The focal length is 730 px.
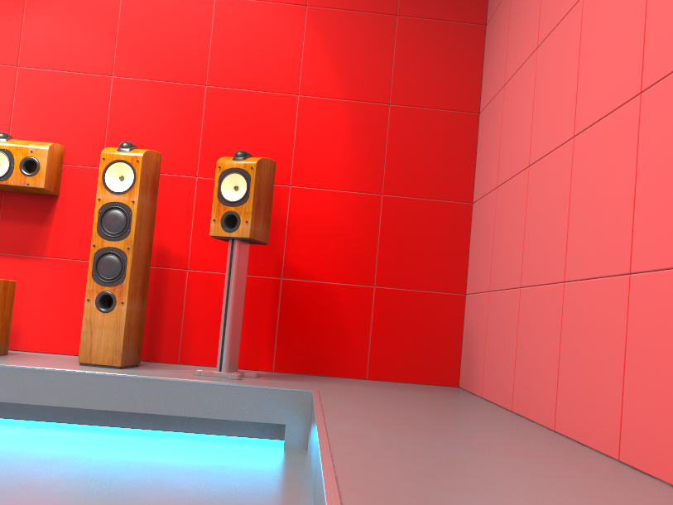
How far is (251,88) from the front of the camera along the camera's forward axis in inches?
158

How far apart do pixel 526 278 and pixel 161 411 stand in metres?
1.60

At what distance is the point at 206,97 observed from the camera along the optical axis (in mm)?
3987

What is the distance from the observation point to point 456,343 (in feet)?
12.9

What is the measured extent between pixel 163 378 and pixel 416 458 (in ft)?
5.33

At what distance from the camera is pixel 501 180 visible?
3.44 meters

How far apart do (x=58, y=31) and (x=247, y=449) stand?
2501 mm

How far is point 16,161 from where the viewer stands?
3.68 metres

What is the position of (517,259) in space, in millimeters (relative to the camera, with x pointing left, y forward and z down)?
(-754, 3045, 30)

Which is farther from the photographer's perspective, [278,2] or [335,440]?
[278,2]

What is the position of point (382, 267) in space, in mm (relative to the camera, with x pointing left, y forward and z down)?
(-245, 3951, 83)

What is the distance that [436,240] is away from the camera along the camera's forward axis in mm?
3979

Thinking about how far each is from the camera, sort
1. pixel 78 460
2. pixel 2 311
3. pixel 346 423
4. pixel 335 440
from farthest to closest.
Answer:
pixel 2 311 > pixel 78 460 > pixel 346 423 > pixel 335 440

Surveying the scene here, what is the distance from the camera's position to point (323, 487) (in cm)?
138

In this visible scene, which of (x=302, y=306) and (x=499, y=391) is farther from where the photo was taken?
(x=302, y=306)

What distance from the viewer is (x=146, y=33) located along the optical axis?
4.00 m

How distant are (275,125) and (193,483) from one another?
2.19 metres

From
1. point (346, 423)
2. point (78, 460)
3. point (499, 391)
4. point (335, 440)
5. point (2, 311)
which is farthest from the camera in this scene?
point (2, 311)

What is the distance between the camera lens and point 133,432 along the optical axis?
10.3ft

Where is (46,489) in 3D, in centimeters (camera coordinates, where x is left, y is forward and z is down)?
(84, 211, 68)

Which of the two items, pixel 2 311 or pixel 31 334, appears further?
pixel 31 334

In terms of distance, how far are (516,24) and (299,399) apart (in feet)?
6.50

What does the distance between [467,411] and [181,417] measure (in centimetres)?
128
